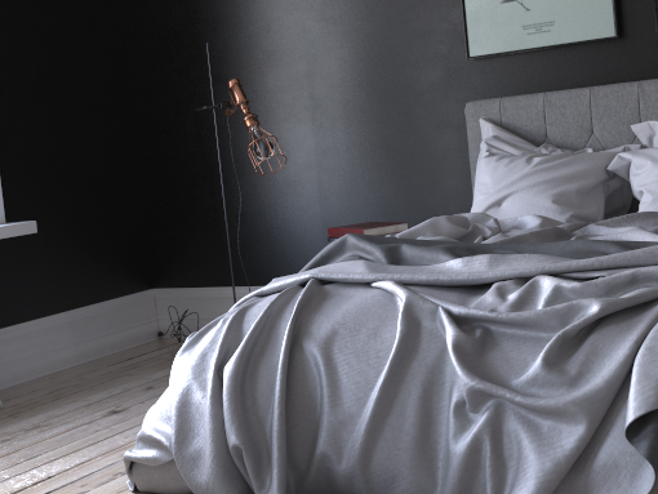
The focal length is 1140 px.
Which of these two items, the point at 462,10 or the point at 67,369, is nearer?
the point at 462,10

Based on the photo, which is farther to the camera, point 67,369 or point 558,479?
point 67,369

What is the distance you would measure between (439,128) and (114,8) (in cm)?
233

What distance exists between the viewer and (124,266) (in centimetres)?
720

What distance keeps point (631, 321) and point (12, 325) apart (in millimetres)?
4039

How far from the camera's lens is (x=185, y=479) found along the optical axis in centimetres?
364

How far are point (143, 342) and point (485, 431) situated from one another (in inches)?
171

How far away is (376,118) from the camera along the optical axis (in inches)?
256

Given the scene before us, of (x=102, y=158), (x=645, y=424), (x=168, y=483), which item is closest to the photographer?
(x=645, y=424)

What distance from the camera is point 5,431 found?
518 centimetres

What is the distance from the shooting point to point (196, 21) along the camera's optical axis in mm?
7007

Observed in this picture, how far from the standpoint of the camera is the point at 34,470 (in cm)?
448

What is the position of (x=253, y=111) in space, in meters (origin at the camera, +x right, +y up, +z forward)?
(-0.46, 0.82, 6.90)

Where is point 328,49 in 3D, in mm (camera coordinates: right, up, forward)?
(-7, 1136, 6594)

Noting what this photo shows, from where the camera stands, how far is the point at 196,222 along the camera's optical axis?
23.6ft

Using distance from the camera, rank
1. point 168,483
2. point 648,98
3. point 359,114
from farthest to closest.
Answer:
point 359,114 → point 648,98 → point 168,483

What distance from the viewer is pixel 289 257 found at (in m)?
6.91

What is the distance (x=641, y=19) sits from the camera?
226 inches

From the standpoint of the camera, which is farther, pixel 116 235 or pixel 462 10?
pixel 116 235

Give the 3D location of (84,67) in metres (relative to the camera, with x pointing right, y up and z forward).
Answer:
(-1.51, 1.11, 6.94)

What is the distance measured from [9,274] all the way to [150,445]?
2.76m

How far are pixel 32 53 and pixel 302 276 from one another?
3.22 m

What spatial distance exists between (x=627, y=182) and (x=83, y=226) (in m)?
3.17
